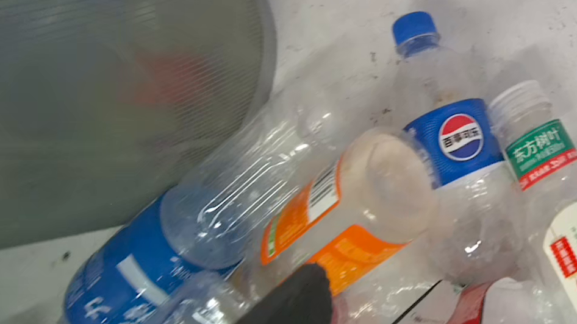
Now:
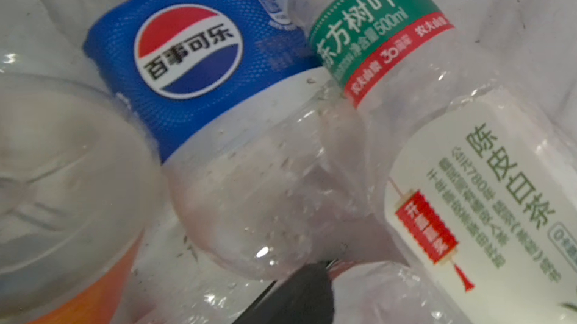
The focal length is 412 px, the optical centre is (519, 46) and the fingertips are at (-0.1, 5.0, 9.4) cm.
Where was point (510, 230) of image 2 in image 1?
out of view
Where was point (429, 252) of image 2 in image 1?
[564, 271]
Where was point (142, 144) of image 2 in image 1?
[430, 178]
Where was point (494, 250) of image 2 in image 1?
out of view
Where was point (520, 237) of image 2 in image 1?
out of view
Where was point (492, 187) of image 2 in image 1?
out of view
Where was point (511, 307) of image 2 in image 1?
out of view
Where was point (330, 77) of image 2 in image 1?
[514, 168]
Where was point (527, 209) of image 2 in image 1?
out of view
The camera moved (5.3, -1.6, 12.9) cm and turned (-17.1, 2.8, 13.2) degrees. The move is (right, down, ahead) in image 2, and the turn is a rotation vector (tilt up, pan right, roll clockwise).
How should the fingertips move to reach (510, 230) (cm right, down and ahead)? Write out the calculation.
In image 1: out of view, so can't triangulate
Depth ≈ 10.7 cm
Right of the camera ≈ -0.2 cm
Down from the camera ≈ 4.5 cm
Offset = (right, down, depth) - fingertips = (-0.2, 4.5, 10.7) - (-0.1, 5.0, 9.4) = (-0.1, -0.5, 1.3) cm
Between the fingers? maybe
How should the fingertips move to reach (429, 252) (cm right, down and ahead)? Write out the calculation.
In image 1: (564, 271)
Lens distortion: small
Without the rotation = (564, 271) rotated by (17.1, -2.8, -13.2) degrees = (572, 118)
Disparity in x = 572 - 429 = 143 px
Pixels from centre = 572 - 519 = 53 px
Depth = (focal length * move right - pixels from centre * move ahead) / disparity = (412 * 5.3 - 53 * 12.9) / 143 = (2183.6 - 683.7) / 143 = 1499.9 / 143 = 10.5 cm
Right of the camera ≈ -2.3 cm
Down from the camera ≈ 4.9 cm
Offset = (right, down, depth) - fingertips = (-2.3, 4.9, 10.5) - (-0.1, 5.0, 9.4) = (-2.2, -0.1, 1.1) cm
Between the fingers? maybe
